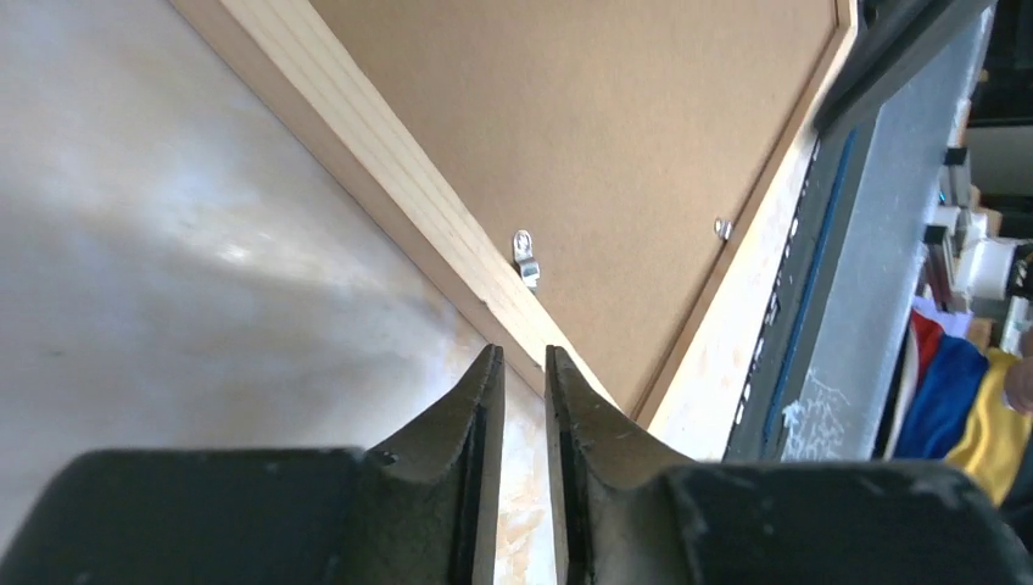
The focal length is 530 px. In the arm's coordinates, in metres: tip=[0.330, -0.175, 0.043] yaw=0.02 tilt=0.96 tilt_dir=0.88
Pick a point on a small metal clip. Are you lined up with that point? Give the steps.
Small metal clip: at (529, 271)
Spot straight below the gripper: (454, 336)
Offset right in the image ≈ 0.023 m
Offset up in the image ≈ 0.021 m
Image right, in the arm's axes = (cos(yaw), sin(yaw)) = (cos(0.02), sin(0.02)) = (1.000, 0.020)
Image up, in the arm's axes = (-sin(yaw), cos(yaw)) = (-0.020, 1.000)
Move = offset right * image right + offset up * image up = 0.023 * (1.000, 0.020) + 0.021 * (-0.020, 1.000) = (0.023, 0.021) m
New position = tip + move = (0.330, -0.175) + (0.023, 0.021) = (0.353, -0.154) m
Distance to move = sqrt(0.023^2 + 0.021^2) = 0.031 m
Lined up (within 0.02 m)? 0.031 >= 0.02, so no
